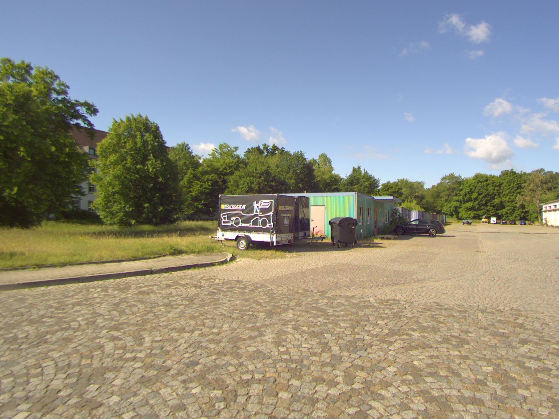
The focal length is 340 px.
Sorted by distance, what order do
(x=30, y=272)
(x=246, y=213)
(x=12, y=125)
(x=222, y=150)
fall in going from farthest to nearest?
1. (x=222, y=150)
2. (x=12, y=125)
3. (x=246, y=213)
4. (x=30, y=272)

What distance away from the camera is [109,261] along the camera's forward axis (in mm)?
10221

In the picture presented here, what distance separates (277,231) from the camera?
14.4 m

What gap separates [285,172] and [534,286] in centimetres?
5440

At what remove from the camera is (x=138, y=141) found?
3700 cm

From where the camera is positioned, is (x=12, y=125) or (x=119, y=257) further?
(x=12, y=125)

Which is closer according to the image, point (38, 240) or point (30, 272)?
point (30, 272)

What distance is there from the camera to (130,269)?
9.30 metres

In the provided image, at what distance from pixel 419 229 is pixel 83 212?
41.9m

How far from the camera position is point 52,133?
2449 cm

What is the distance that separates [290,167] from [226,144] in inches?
956

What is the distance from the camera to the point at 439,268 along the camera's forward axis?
992 cm

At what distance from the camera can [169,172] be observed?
38.9 meters

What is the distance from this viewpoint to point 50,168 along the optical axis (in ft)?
75.2

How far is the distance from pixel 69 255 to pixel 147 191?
1140 inches

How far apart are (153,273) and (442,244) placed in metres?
15.0

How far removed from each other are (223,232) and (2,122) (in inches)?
660

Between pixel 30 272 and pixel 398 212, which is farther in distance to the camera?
pixel 398 212

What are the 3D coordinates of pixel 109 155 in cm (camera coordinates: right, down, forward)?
(-1752, -538, 3599)

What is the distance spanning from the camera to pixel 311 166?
63225 mm

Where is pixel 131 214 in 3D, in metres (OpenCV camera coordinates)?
(-15.87, 0.47, 37.28)

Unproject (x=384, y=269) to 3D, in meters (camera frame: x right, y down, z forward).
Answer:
(2.98, 1.62, 9.63)

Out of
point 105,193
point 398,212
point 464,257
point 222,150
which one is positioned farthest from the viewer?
point 222,150
